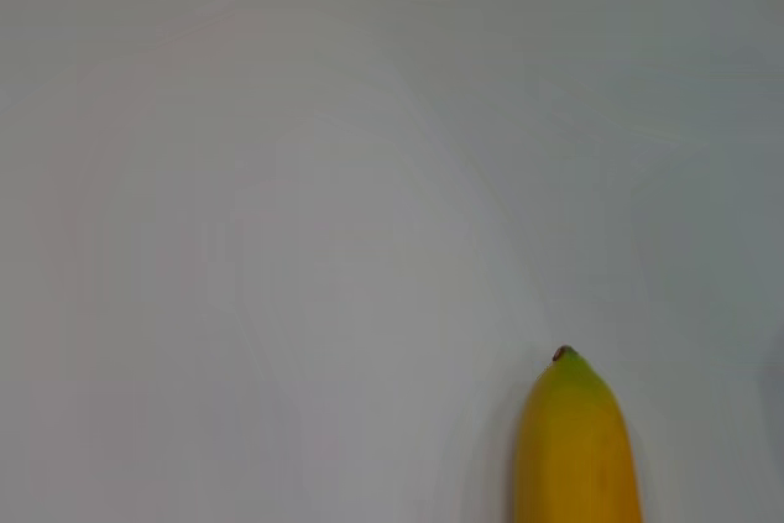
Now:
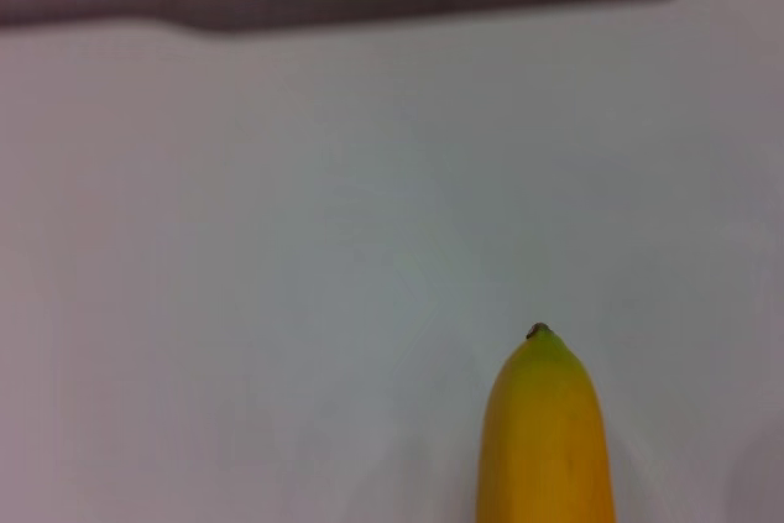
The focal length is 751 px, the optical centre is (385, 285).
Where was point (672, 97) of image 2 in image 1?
[694, 8]
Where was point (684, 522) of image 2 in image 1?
[716, 413]
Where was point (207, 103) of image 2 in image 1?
[222, 21]
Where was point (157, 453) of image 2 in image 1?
[194, 356]
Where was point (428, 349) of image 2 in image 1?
[456, 256]
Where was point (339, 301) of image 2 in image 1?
[365, 211]
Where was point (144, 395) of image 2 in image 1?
[177, 302]
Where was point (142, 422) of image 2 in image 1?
[178, 327]
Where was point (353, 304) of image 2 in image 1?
[379, 215]
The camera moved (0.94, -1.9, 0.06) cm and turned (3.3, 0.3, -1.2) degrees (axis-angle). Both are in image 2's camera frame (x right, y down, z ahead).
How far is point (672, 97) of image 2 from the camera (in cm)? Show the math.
Same point in image 1: (694, 8)
Lens distortion: small
Without the rotation = (694, 8) rotated by (-3.3, -0.3, 1.2) degrees = (689, 63)
Shift in y = 63 - 97 = -34 px
Pixels from centre = 63 - 285 = -222 px
Depth = (focal length * move down - pixels from centre * move ahead) / shift = (751 * (-1.9) - (-222) * 0.06) / (-34) = (-1426.9 - (-13.32)) / (-34) = -1413.58 / (-34) = 41.6 cm
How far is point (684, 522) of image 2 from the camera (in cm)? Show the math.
Same point in image 1: (716, 413)
Lens distortion: small
Without the rotation = (716, 413) rotated by (-3.3, -0.3, 1.2) degrees = (712, 465)
Shift in y = 465 - 522 = -57 px
Pixels from centre = 465 - 285 = 180 px
Depth = (focal length * move down - pixels from centre * move ahead) / shift = (751 * (-1.9) - 180 * 0.06) / (-57) = (-1426.9 - 10.8) / (-57) = -1437.7 / (-57) = 25.2 cm
